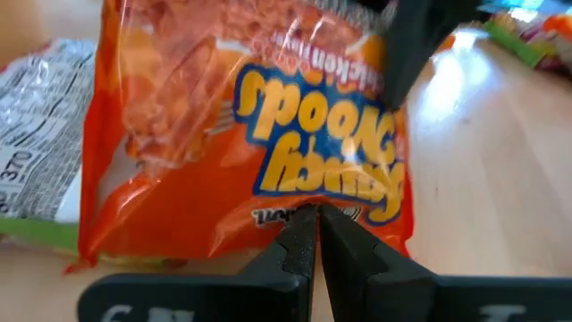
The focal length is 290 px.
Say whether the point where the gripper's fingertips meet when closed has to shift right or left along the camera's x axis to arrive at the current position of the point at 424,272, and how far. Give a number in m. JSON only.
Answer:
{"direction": "right", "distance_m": 0.018}

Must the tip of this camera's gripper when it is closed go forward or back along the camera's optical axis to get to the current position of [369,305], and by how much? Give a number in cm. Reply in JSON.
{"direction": "back", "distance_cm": 5.3}

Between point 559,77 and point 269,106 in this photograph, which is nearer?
point 269,106

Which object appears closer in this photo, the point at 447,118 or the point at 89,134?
the point at 89,134

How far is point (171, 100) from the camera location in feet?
0.318

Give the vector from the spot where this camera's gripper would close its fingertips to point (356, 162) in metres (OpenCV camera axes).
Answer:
(0.016, -0.020, 0.005)

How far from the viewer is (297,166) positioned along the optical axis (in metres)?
0.107

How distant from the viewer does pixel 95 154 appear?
9.6 cm

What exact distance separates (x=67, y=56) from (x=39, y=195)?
0.302ft

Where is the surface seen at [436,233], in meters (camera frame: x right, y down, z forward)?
(0.080, 0.038, 0.156)

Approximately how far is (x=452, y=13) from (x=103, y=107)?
15.4 cm

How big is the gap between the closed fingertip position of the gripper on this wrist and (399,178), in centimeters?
4.2

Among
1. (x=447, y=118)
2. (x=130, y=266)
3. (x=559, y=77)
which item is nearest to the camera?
(x=130, y=266)

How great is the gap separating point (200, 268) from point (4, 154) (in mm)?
86

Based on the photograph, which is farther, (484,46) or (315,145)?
(484,46)

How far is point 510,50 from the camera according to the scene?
37.2 centimetres

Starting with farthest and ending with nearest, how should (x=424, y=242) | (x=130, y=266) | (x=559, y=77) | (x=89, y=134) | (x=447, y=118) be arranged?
(x=559, y=77), (x=447, y=118), (x=424, y=242), (x=130, y=266), (x=89, y=134)

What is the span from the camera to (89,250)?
0.093 m

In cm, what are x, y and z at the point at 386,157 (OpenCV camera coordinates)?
(4.1, -0.3, 12.0)

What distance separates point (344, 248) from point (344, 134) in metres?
0.053

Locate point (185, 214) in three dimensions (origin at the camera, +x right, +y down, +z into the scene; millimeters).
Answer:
(-35, 17, 98)

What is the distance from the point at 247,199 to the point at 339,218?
0.033 metres

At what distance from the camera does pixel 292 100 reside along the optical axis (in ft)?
0.348

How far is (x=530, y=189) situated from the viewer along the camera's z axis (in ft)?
0.634

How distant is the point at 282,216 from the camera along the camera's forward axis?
10.4 cm

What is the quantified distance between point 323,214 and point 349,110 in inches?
1.74

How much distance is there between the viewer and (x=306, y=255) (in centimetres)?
6.7
